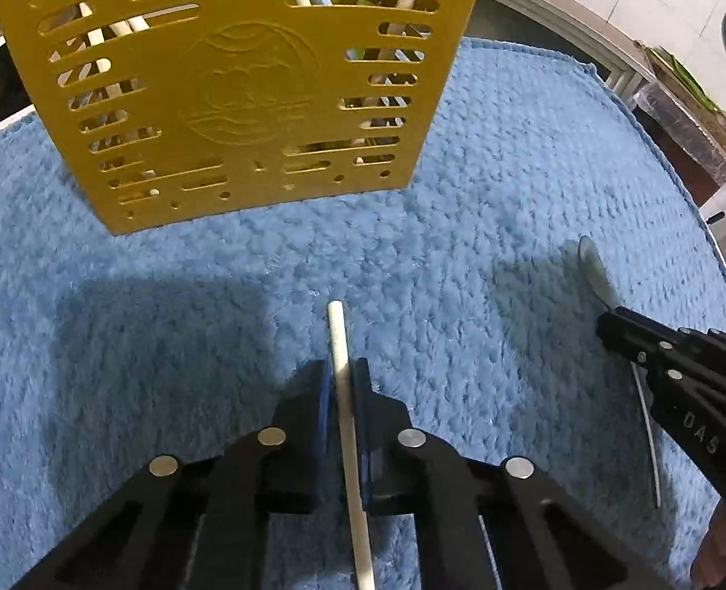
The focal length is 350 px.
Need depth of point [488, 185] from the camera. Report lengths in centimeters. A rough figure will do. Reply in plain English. 18 cm from the camera.
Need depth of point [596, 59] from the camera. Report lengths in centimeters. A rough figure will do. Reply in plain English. 55 cm from the camera.
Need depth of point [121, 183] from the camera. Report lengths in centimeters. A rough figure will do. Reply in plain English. 11 cm from the camera.
